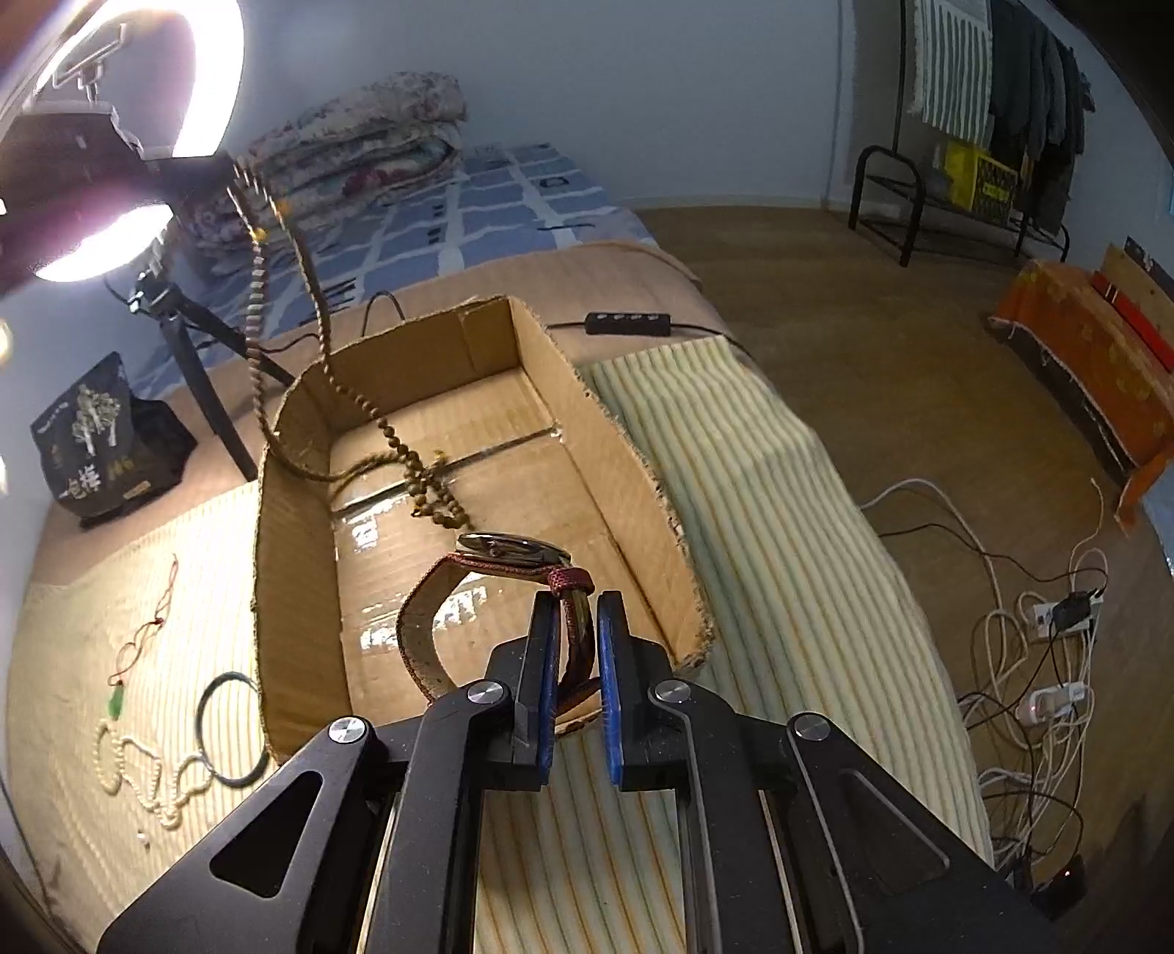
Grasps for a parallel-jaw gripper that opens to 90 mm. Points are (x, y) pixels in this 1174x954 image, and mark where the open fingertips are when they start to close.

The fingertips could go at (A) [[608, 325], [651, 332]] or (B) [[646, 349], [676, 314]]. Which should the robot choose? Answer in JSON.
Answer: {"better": "B", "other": "too_narrow"}

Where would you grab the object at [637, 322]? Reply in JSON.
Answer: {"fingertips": [[577, 327], [682, 333]]}

